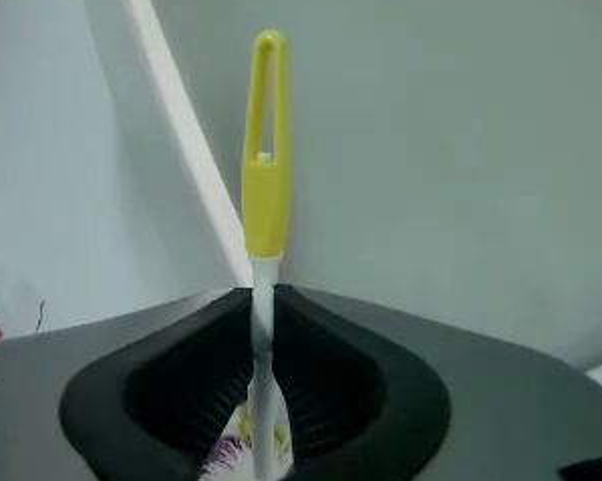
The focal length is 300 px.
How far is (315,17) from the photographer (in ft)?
1.266

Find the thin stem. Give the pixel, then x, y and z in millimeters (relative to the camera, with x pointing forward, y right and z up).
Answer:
[262,314], at (114, -13, -27)

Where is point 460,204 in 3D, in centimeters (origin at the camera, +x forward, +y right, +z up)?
(42.7, 23.2, 4.2)

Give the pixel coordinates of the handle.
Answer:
[266,143]

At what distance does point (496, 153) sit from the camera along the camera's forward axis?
38.2 centimetres

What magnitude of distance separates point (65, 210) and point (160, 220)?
13.65 inches

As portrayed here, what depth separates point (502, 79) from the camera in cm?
33.8

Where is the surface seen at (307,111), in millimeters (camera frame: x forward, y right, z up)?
(454, 12, 202)

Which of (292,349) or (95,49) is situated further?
(95,49)

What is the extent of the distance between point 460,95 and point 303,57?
24.8 cm

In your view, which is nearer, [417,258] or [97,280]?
[417,258]

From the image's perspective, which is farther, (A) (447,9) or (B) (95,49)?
(B) (95,49)

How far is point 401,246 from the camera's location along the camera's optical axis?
0.483m

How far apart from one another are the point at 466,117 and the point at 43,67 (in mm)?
885

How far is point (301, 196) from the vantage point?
0.515 metres

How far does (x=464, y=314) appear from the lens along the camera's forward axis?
489mm

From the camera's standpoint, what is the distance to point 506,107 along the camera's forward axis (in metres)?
0.352

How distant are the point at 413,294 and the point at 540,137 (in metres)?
0.303

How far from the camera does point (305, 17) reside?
0.391 m
